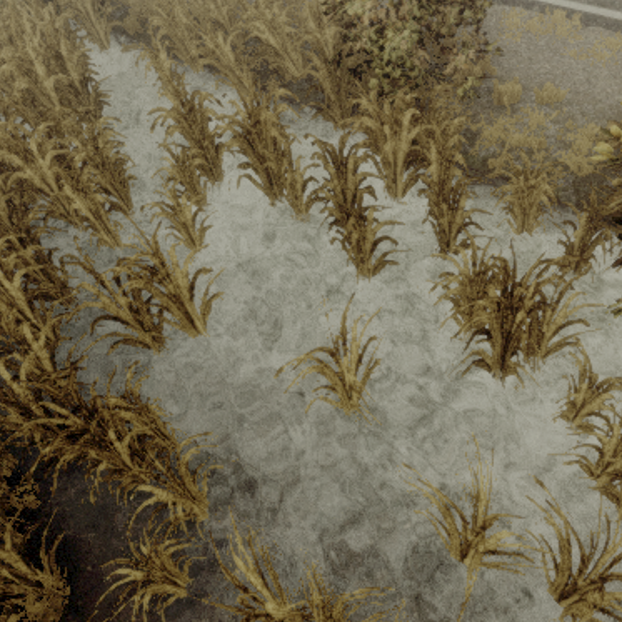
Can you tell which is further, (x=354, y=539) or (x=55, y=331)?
(x=55, y=331)

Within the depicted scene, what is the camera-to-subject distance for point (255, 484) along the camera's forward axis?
213 inches

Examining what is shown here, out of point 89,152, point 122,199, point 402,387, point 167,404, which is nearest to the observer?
point 402,387

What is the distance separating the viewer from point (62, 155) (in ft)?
23.8

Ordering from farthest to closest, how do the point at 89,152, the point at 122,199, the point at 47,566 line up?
the point at 122,199 > the point at 89,152 > the point at 47,566

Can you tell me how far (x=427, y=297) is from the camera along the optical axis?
6154mm

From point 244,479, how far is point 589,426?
10.6 feet

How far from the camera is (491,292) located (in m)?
4.17

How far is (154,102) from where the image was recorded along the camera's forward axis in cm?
914

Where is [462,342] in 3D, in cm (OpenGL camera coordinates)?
(167, -32, -579)

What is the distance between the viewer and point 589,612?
3.13 m

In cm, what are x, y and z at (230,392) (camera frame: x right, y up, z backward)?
(-82, -82, -596)

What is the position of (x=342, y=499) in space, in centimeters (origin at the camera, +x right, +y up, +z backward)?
(32, -169, -519)

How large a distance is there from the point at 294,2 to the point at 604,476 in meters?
8.60

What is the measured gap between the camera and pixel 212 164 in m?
7.42

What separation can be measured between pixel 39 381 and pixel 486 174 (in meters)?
5.55

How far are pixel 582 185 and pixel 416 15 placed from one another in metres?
2.98

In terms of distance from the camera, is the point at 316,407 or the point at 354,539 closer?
the point at 354,539

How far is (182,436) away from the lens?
19.0ft

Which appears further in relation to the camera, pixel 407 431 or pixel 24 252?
pixel 24 252

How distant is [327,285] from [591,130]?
3.94 metres

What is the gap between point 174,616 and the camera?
16.2 ft

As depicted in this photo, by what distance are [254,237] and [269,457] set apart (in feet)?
9.50
